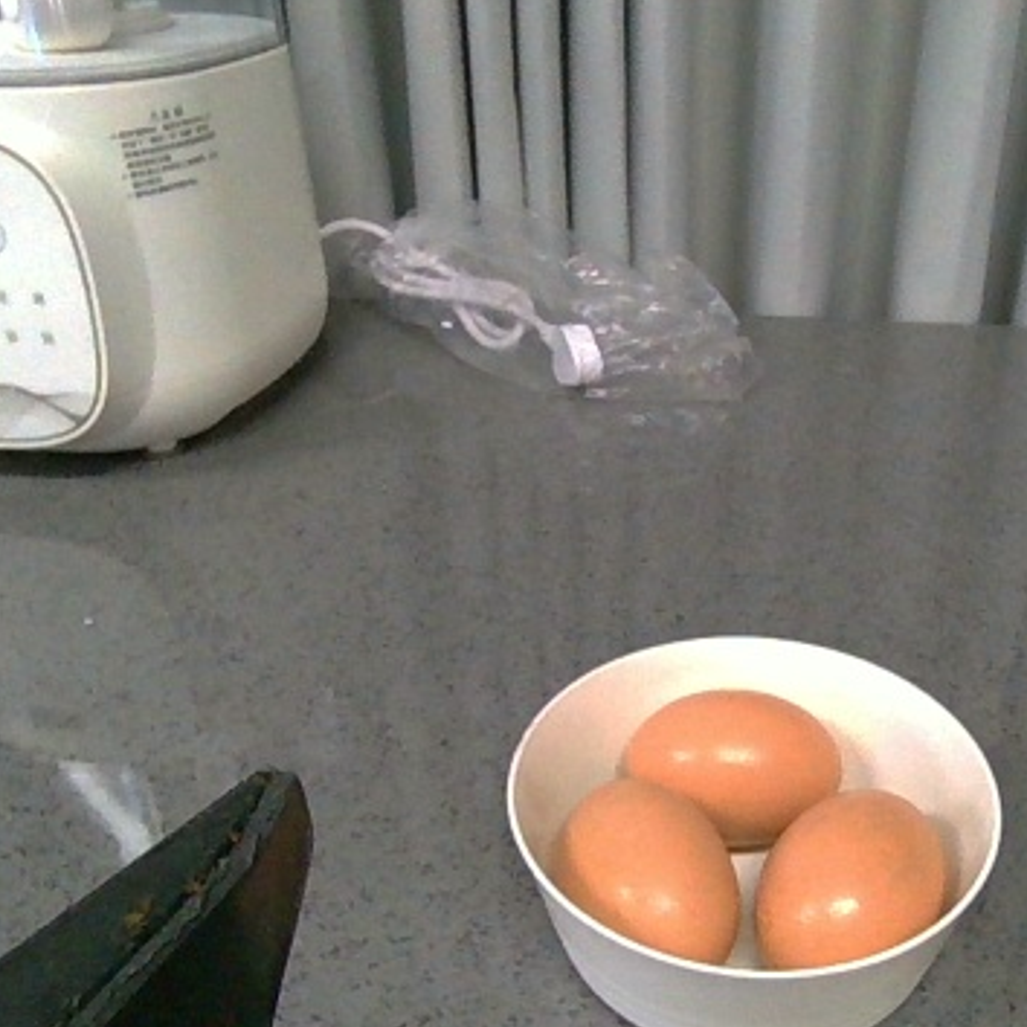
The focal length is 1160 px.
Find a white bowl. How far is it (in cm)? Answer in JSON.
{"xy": [735, 1008], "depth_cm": 25.0}
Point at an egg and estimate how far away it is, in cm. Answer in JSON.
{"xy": [851, 883], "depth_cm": 25.4}
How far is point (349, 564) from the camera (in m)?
0.46
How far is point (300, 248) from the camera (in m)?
0.57
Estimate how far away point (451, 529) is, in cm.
48.5
